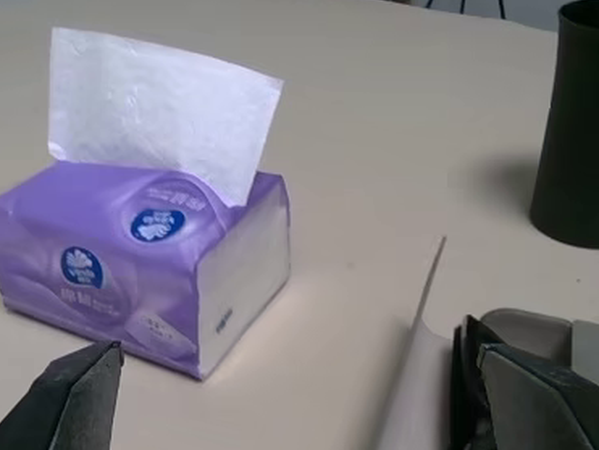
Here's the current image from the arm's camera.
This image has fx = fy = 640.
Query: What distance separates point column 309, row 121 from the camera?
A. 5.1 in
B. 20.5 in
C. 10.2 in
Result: B
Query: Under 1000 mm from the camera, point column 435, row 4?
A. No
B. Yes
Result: A
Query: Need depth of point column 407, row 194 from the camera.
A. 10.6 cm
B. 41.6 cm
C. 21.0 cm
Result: B
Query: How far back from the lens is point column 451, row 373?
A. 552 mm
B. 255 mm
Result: B
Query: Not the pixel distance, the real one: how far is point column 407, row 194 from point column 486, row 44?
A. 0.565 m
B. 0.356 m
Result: B
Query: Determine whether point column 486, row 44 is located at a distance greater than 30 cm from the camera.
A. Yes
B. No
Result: A
